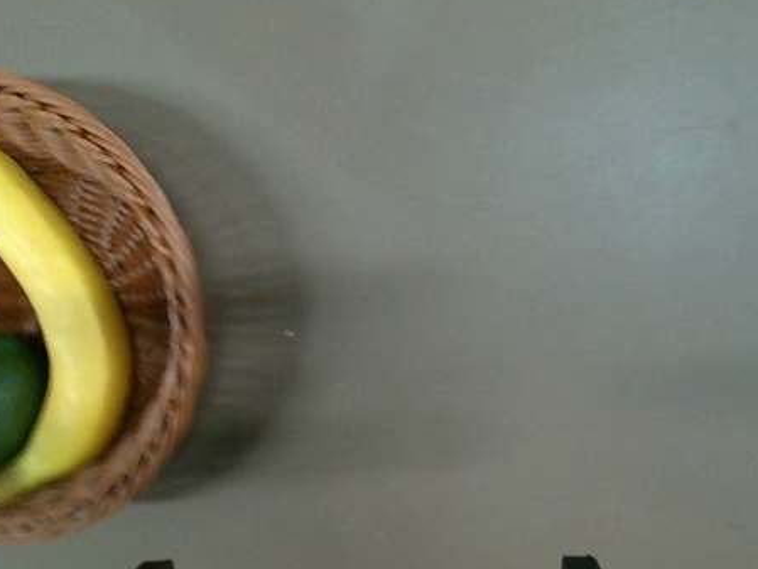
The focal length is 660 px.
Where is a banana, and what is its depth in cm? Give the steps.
Pixel: (53, 313)
Edge pixels: (23, 171), (64, 476)
Size in the image = √((64 − 23)² + (476 − 171)²) = 308 px
Real size ≈ 16.2 cm
Depth = focal length × real size / size in the image = 660 × 16.2 / 308 = 34.7 cm
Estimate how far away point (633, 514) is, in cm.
38.7
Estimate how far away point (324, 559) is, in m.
0.406
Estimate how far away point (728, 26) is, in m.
0.342
